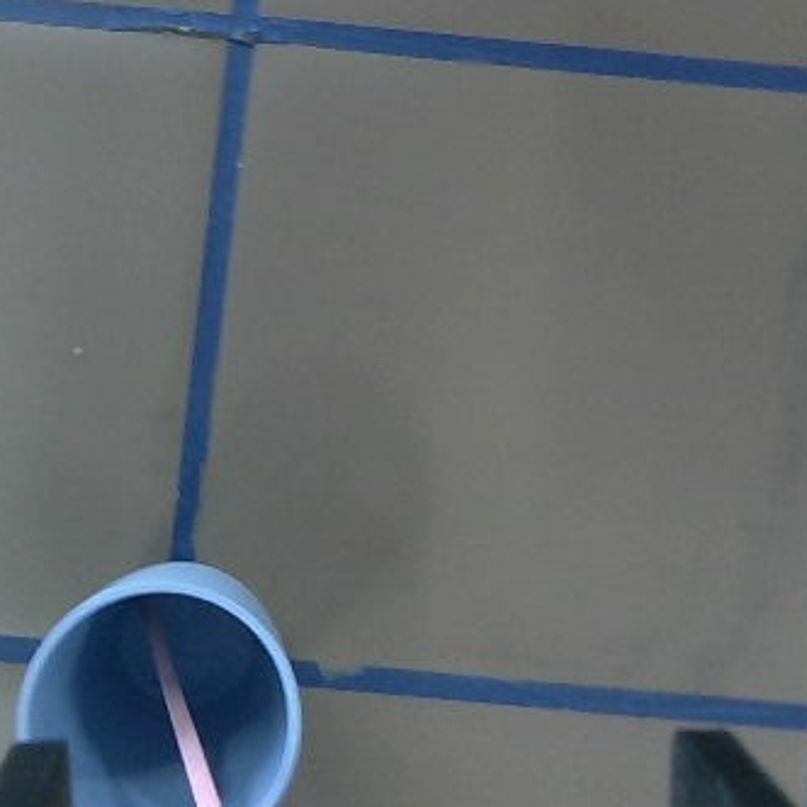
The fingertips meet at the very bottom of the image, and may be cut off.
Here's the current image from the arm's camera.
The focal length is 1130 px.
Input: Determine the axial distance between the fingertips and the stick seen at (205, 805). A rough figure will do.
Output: Around 0.15 m to go.
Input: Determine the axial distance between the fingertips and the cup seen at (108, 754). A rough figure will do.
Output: Around 0.20 m to go.
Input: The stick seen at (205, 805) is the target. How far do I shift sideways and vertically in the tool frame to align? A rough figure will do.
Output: Shift 0.03 m to the left and 0.09 m down.
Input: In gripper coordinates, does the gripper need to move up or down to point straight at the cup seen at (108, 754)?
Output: In the gripper frame, the vertical direction toward the cup seen at (108, 754) is down.
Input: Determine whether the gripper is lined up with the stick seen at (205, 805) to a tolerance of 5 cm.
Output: No
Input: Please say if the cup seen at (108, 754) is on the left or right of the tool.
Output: Left, as far as I can tell.
